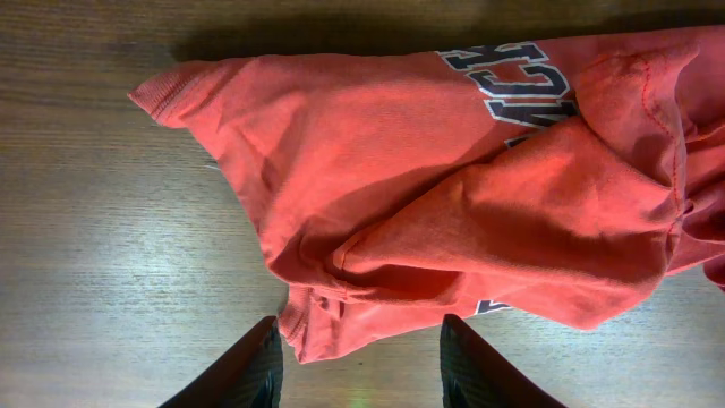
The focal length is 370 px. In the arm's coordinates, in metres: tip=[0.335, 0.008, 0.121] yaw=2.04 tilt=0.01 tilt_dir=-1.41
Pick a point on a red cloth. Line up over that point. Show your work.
Red cloth: at (424, 215)
Where the gripper would land: (364, 186)
Gap right in the picture ≈ 0.029 m
Gap up in the picture ≈ -0.009 m
Picture right, in the arm's axes = (cos(yaw), sin(yaw)) = (cos(2.04), sin(2.04)) = (-0.452, 0.892)
Picture up, in the arm's axes = (-sin(yaw), cos(yaw)) = (-0.892, -0.452)
Move = gap right * picture right + gap up * picture up = 0.029 * (-0.452, 0.892) + (-0.009) * (-0.892, -0.452) = (-0.005, 0.030) m
New position = tip + move = (0.335, 0.008) + (-0.005, 0.030) = (0.330, 0.038) m
Distance to move = sqrt((-0.005)^2 + 0.030^2) = 0.030 m
Lined up before the move (within 0.02 m)? 0.030 >= 0.02, so no
